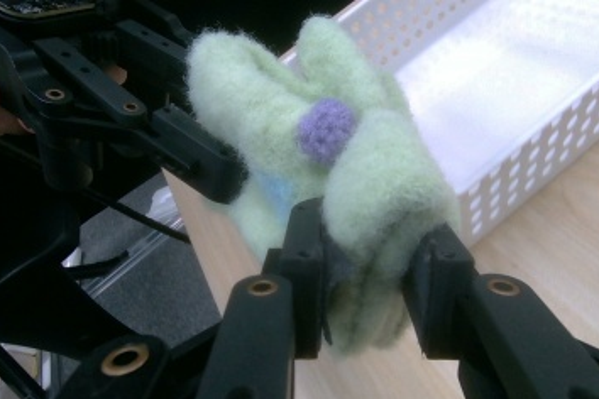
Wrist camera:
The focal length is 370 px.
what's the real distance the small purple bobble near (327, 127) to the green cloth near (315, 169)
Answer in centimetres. 1.2 cm.
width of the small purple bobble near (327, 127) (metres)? 0.012 m.
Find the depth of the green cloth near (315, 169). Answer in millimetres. 93 mm.
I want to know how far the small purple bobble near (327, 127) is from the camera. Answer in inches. 3.4 in.
